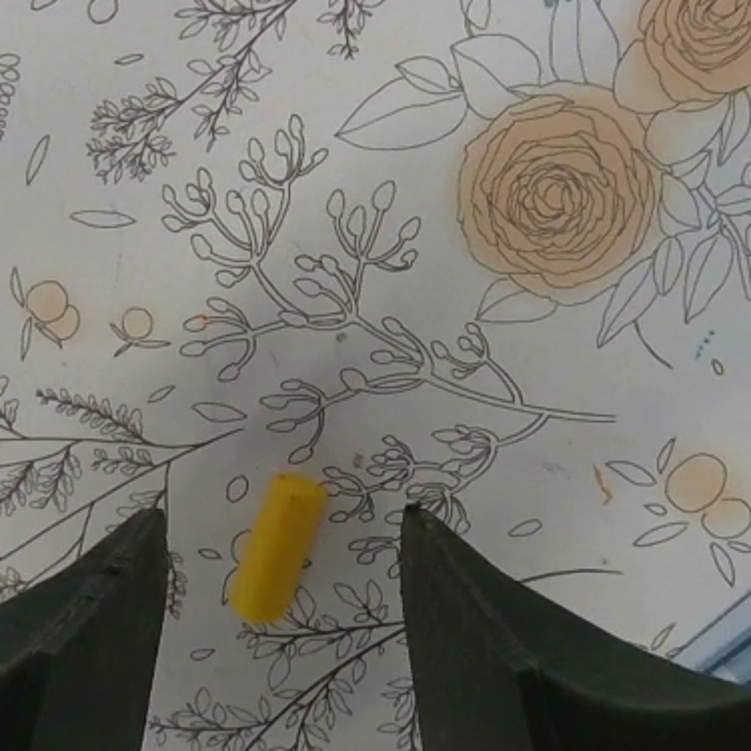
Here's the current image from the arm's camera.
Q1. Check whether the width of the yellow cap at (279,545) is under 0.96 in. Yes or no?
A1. Yes.

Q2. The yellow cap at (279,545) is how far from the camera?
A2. ~6.6 in.

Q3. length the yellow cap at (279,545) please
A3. ~1.3 in.

